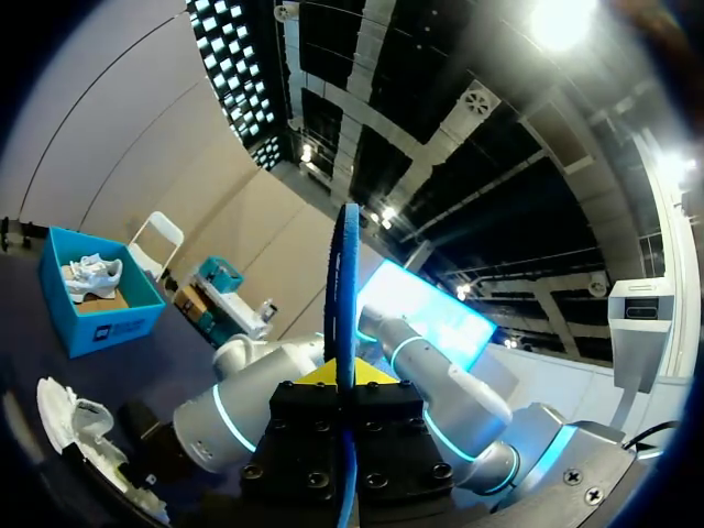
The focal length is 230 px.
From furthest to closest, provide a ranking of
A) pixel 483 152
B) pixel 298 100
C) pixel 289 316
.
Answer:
1. pixel 298 100
2. pixel 483 152
3. pixel 289 316

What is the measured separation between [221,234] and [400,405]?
260.3cm

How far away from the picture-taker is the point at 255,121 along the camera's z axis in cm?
476.9

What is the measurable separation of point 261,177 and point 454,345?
2537 millimetres

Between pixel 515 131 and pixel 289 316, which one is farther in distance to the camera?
pixel 515 131

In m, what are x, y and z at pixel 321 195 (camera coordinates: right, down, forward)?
(-0.922, -2.453, 7.385)

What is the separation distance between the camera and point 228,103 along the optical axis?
3.67 metres

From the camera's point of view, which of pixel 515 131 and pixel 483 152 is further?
pixel 483 152

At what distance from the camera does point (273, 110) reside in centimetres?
496.2

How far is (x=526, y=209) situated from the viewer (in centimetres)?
334.5

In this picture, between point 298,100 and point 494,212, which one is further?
point 298,100

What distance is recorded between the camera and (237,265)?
2168mm

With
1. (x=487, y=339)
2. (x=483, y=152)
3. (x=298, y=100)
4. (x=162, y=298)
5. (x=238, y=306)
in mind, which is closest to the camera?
(x=162, y=298)

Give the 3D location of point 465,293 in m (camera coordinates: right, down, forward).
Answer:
(3.787, 0.769, 6.910)

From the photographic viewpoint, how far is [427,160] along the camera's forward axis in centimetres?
411.3

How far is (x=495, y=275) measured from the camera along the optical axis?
536.8 cm

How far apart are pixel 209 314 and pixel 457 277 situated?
669.6 centimetres

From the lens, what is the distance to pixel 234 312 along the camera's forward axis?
1.59 m

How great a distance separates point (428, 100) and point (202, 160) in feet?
11.39

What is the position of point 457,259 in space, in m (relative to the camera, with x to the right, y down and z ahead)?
(3.014, -0.295, 6.056)

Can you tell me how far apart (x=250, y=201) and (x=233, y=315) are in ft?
4.38

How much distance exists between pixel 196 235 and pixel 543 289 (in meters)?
6.94

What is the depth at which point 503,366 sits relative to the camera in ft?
6.55
